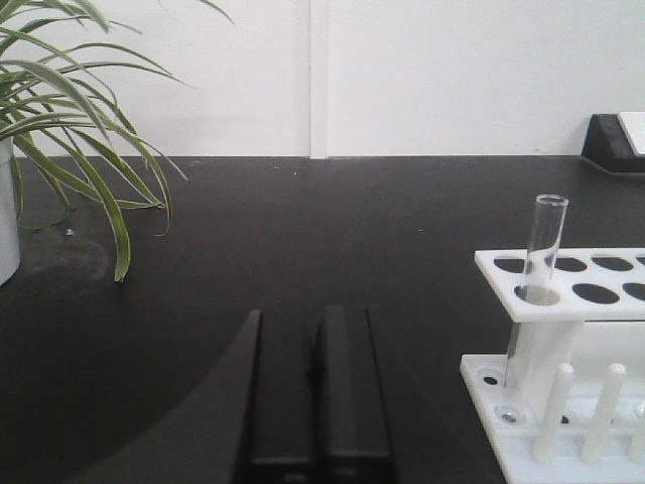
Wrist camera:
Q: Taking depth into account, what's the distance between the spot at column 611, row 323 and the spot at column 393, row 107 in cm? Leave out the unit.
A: 56.0
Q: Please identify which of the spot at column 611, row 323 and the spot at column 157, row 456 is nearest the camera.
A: spot at column 157, row 456
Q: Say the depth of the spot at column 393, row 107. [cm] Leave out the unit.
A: 79.2
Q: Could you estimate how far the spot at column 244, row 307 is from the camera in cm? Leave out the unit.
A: 43.0
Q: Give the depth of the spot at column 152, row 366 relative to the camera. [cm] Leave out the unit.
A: 36.1
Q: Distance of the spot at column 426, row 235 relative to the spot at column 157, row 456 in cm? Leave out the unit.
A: 51.5
